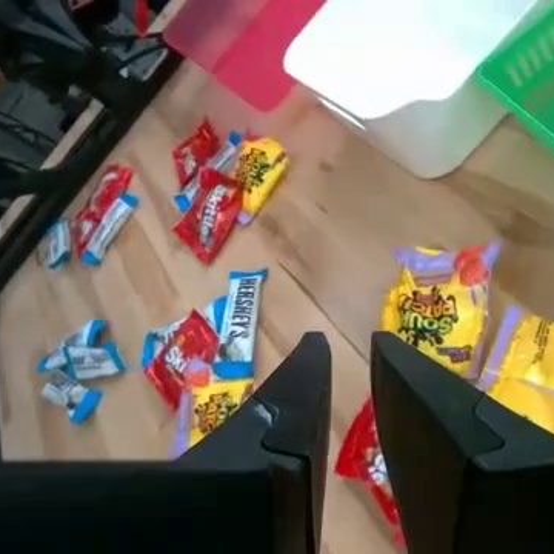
> gripper has to go left to reach the blue-and-silver bar seen at [242, 308]? Write 1 for yes and 0 for no.
1
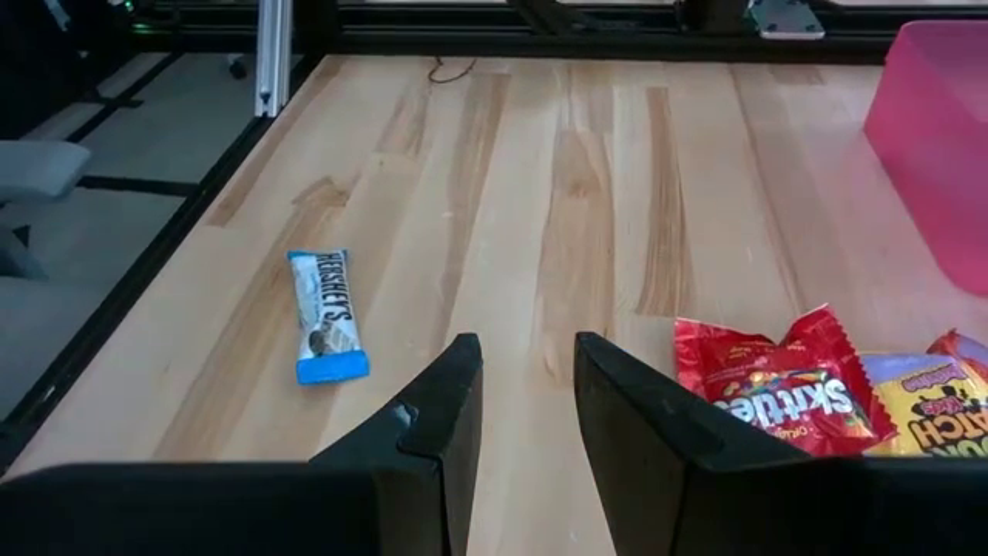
> gripper has to go left to reach the lone blue-and-silver bar? Write 1 for yes and 0 for no.
1
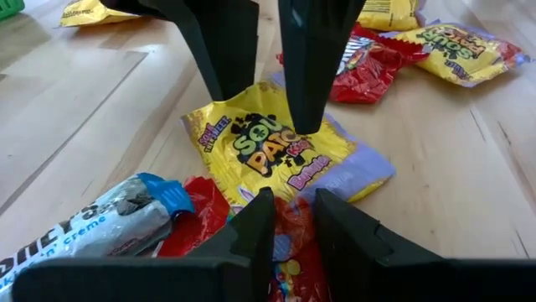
> gripper has to go left to reach the blue-and-silver bar seen at [93, 221]? Write 1 for yes and 0 for no.
1
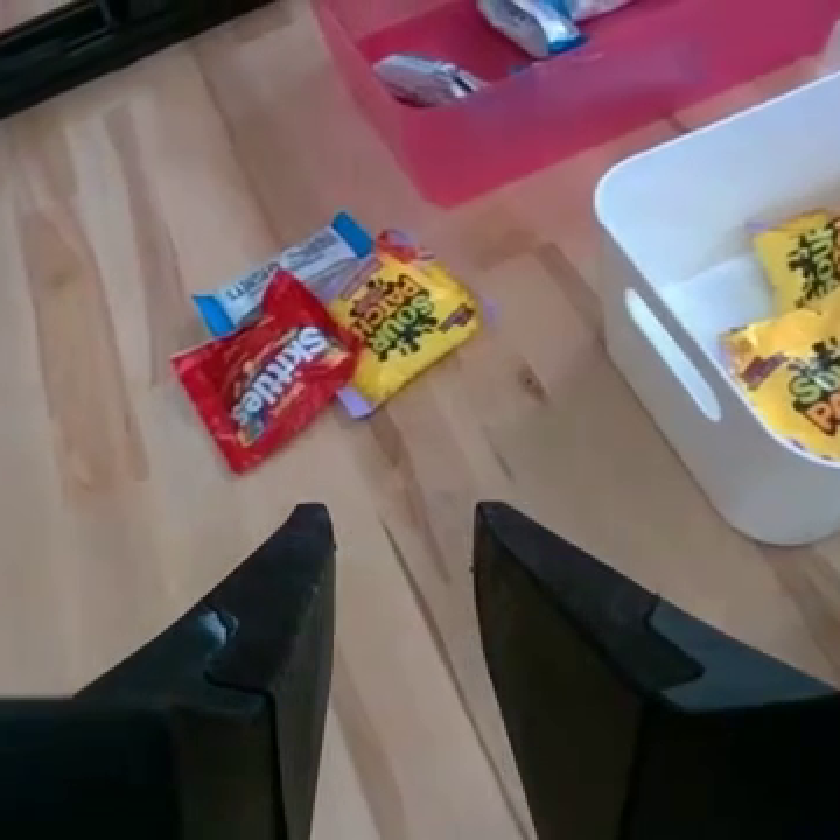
> gripper has to go left to reach the red packet seen at [267, 372]? Write 1 for yes and 0 for no.
1
